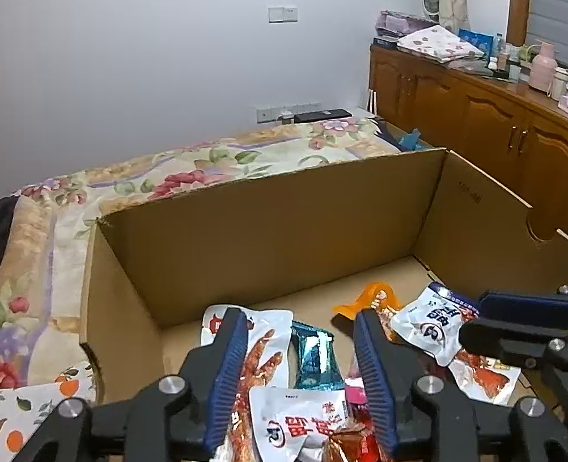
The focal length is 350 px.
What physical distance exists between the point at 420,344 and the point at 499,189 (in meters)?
0.140

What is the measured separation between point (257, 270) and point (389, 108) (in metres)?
1.995

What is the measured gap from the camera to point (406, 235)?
0.338 meters

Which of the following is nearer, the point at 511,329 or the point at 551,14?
the point at 511,329

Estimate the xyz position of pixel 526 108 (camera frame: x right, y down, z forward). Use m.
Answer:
(0.970, -0.496, 1.089)

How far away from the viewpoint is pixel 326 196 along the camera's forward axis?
0.912ft

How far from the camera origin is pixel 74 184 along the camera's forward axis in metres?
1.009

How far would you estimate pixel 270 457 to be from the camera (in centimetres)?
18.6

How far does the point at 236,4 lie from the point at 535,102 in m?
1.519

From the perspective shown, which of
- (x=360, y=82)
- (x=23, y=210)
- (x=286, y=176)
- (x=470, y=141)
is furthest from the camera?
(x=360, y=82)

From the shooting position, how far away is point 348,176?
27.5 cm

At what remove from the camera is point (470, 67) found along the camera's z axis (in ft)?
4.551

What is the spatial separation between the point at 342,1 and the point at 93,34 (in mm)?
1395

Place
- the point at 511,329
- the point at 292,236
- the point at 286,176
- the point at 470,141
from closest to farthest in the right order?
the point at 511,329, the point at 286,176, the point at 292,236, the point at 470,141

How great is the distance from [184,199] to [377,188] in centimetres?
16.0

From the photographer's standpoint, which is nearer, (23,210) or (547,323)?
(547,323)

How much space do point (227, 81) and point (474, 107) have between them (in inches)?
51.20

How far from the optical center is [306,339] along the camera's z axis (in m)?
0.262

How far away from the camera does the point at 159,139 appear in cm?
185.2

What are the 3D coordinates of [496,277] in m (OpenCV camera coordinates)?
(0.181, 0.040, 0.257)

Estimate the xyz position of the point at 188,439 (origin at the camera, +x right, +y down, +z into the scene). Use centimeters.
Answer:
(-2.2, 4.6, 6.5)

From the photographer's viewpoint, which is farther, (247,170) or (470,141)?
(470,141)

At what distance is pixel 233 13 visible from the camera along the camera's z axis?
1.579m
